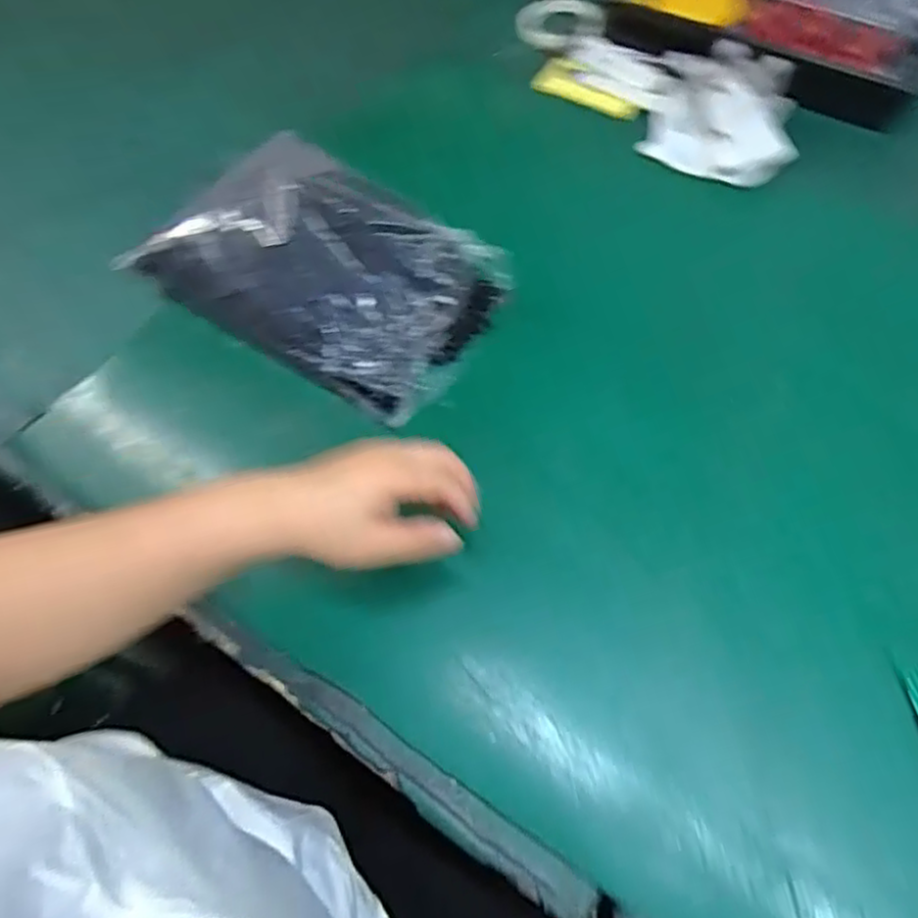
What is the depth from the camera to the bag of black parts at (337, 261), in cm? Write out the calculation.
Opposite edges: (191, 201), (461, 357)
Actual size across the view: about 27.1 cm
Apparent size = sqrt((461 - 191)^2 + (357 - 201)^2) = 312 px
Focal length: about 700 px
Distance = focal length * actual size / apparent size = 700 * 27.1 / 312 = 60.8 cm
